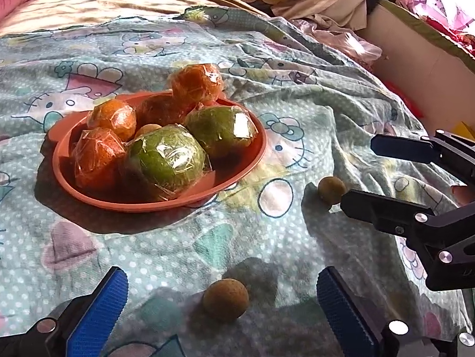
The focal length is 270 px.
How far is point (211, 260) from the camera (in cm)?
15.7
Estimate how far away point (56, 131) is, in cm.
18.0
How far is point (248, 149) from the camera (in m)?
0.193
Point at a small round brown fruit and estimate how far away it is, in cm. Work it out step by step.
Pixel: (225, 299)
Edges: (210, 284), (241, 315)
Span in the image = sqrt((241 - 210)^2 + (315 - 284)^2) = 44 px
Physical span ≈ 2.3 cm
Distance from the camera = focal length * physical span / span in the image = 270 * 2.3 / 44 = 14.1 cm
